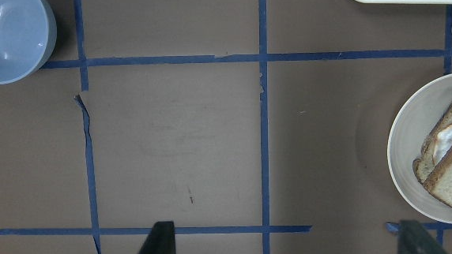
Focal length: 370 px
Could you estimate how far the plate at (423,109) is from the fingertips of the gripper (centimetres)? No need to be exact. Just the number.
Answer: 39
